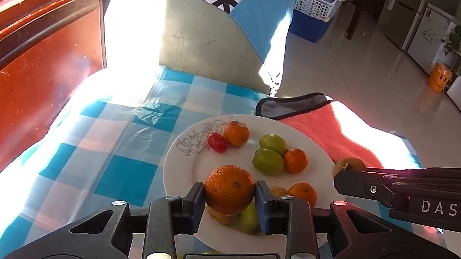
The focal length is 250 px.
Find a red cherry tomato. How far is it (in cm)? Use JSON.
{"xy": [217, 142], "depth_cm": 28.4}
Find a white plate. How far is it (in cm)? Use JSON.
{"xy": [181, 180], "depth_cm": 24.3}
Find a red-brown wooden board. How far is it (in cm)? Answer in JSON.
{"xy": [26, 71], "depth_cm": 21.0}
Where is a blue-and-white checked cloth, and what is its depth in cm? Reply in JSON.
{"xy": [106, 163], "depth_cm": 24.9}
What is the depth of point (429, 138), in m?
1.13
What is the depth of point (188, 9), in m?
0.34
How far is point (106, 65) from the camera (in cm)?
42.2
